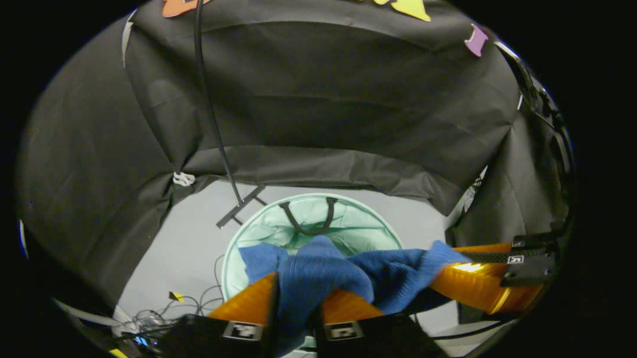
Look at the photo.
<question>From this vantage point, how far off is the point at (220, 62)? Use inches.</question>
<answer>16.5 inches</answer>
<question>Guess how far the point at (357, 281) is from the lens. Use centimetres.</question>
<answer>11.5 centimetres</answer>
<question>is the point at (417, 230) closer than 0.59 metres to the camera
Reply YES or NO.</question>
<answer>NO</answer>
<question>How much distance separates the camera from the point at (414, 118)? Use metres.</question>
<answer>0.607 metres</answer>
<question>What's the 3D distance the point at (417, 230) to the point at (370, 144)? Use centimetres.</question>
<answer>50.2 centimetres</answer>
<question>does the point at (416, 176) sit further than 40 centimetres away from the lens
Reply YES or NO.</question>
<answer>YES</answer>
